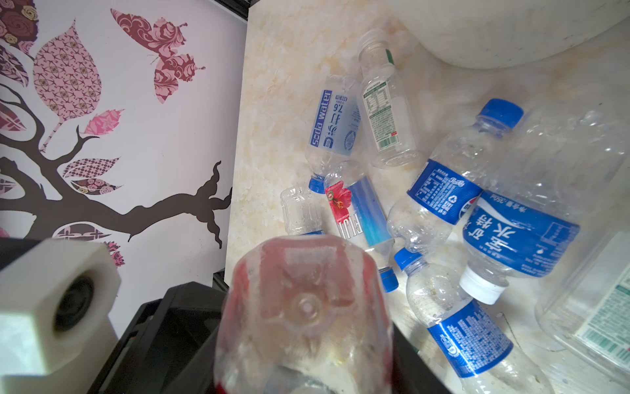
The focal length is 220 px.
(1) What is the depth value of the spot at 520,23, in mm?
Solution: Around 157 mm.
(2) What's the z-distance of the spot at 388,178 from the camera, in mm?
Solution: 307 mm.
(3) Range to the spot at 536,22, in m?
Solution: Approximately 0.156 m.
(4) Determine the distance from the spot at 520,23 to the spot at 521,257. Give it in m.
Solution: 0.160 m
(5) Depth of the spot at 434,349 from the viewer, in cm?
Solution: It's roughly 6.5 cm from the lens.
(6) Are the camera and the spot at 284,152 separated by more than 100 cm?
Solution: No
